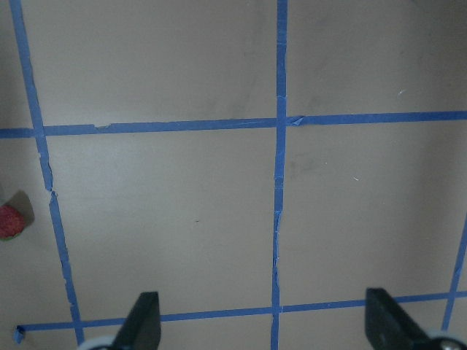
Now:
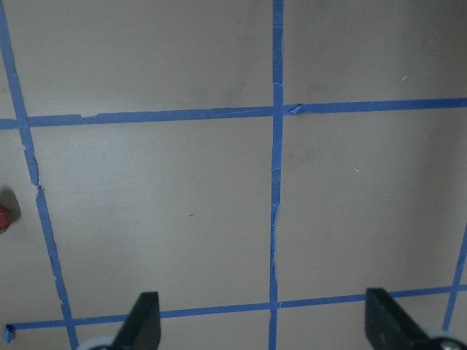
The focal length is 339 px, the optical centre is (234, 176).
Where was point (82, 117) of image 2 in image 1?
[96, 126]
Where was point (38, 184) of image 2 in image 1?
[52, 190]
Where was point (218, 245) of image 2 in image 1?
[223, 250]
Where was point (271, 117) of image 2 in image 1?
[274, 128]
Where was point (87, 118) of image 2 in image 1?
[100, 128]
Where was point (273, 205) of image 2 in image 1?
[276, 212]
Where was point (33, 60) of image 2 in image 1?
[50, 73]
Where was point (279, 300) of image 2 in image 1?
[281, 305]
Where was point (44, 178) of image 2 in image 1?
[57, 184]
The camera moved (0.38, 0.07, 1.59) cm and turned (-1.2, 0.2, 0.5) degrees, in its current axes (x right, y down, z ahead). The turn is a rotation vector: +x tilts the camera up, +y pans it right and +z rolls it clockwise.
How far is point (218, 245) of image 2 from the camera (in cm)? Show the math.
In image 1: (223, 250)
Lens distortion: small
With the camera's turn undone = (223, 250) rotated by (1.2, -0.2, -0.5) degrees = (222, 243)
Disparity in x = 222 - 218 = 4 px, too small to triangulate
Estimated depth ~ 37.9 cm
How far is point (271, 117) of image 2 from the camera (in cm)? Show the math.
In image 1: (274, 128)
Lens distortion: small
With the camera's turn undone = (274, 128) rotated by (1.2, -0.2, -0.5) degrees = (272, 120)
Disparity in y = 120 - 117 = 3 px, too small to triangulate
Estimated depth ~ 33.6 cm
